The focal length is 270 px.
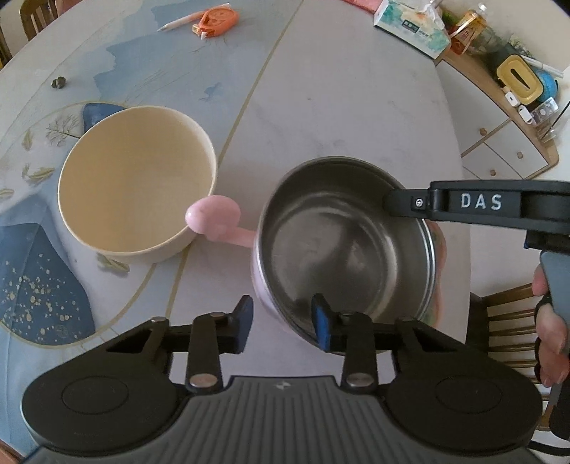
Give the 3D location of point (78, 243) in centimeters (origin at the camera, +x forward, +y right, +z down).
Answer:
(17.5, -16.9, 0.5)

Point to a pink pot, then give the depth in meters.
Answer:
[342, 243], 0.187 meters

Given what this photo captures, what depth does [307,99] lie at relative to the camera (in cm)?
28.2

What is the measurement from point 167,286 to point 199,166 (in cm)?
9.4

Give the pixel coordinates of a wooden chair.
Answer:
(506, 329)

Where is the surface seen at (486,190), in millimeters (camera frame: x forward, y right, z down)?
(89, 88, -20)

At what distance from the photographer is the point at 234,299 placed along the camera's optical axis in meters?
0.197

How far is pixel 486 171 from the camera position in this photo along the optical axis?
726 millimetres

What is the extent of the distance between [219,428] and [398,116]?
1.273ft

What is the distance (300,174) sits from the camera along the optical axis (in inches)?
6.22

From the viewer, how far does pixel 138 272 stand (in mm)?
184

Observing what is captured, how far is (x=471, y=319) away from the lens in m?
0.655

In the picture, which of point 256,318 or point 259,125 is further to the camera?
point 259,125

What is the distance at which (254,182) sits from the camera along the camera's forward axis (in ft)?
0.758

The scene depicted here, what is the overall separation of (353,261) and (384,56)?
1.363 ft

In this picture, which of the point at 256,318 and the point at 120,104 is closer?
the point at 256,318

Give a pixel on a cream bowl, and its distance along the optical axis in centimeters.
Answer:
(136, 182), 19.6 centimeters

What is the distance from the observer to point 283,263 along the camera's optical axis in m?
0.170

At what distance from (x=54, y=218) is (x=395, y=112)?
0.422m

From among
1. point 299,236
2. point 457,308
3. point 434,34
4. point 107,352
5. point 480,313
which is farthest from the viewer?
point 480,313
